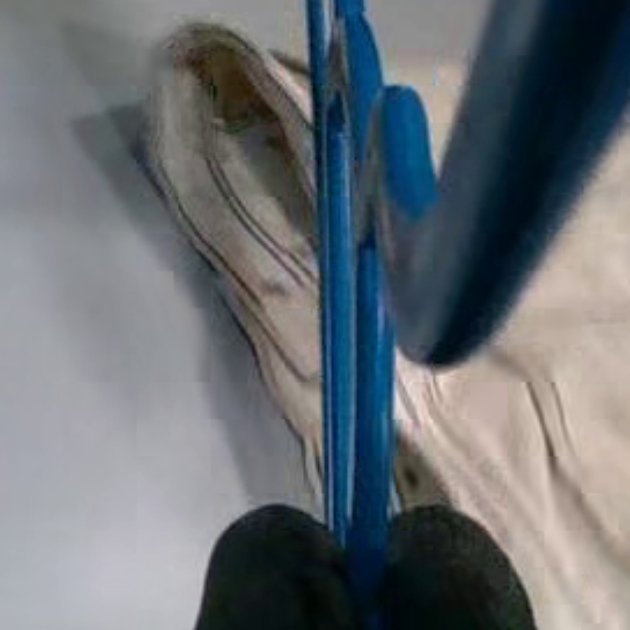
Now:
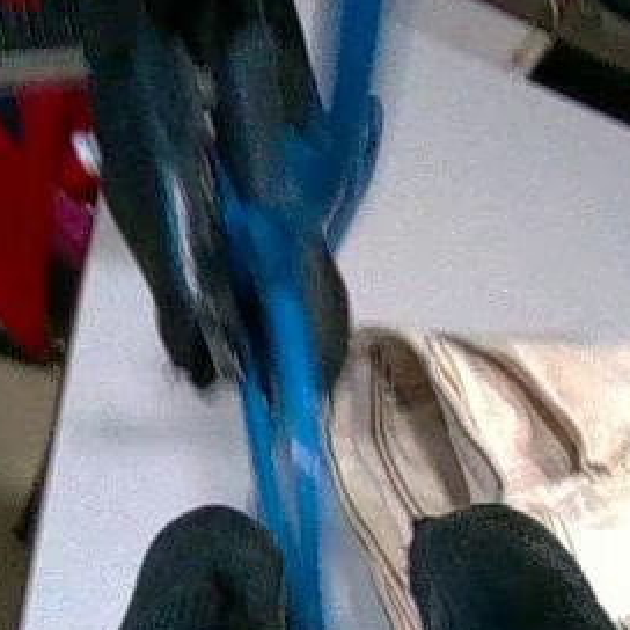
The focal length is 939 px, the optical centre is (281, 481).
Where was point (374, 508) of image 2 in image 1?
[216, 233]
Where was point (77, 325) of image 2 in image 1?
out of view
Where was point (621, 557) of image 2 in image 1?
hidden
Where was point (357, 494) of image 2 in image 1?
[197, 220]
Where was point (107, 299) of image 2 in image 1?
out of view
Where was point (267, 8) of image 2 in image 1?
out of view
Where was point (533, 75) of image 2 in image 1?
out of view
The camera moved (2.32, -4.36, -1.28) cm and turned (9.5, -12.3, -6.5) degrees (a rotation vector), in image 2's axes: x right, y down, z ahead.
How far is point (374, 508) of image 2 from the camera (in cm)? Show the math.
Same point in image 1: (216, 233)
Lens distortion: small
Without the rotation = (216, 233) rotated by (-9.5, 12.3, 6.5) degrees = (437, 398)
Disparity in y = 398 − 508 = -110 px
Pixels from centre = 398 − 481 = -83 px
Depth = (focal length × move down − pixels from centre × move ahead) / disparity = (939 × (-4.36) − (-83) × (-1.28)) / (-110) = (-4094.04 − 106.24) / (-110) = -4200.28 / (-110) = 38.2 cm
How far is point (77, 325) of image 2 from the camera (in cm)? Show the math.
Same point in image 1: out of view, so can't triangulate
Depth ≈ 39.6 cm
